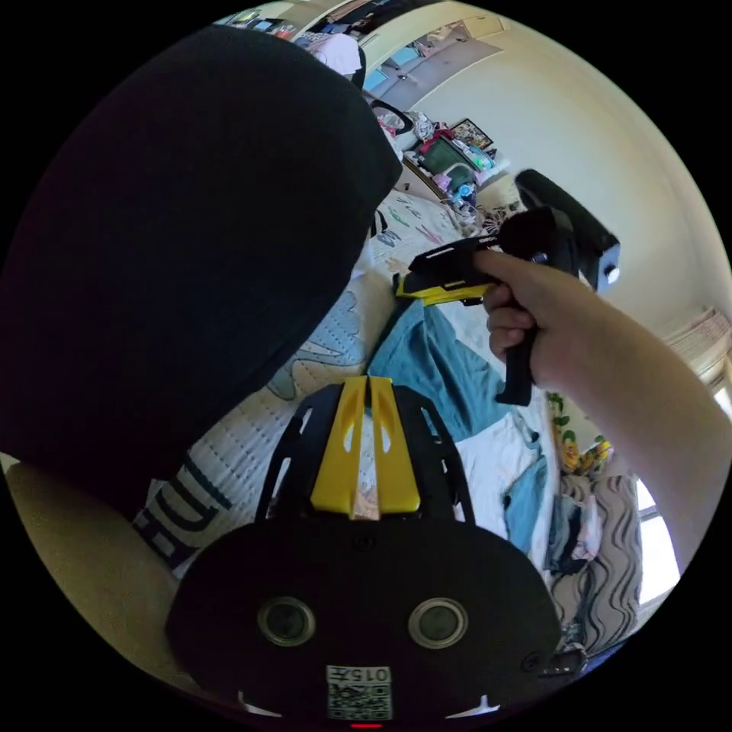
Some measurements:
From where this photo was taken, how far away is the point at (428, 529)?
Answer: 48 mm
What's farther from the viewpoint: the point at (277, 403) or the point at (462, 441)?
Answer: the point at (462, 441)
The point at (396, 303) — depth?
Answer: 273 mm
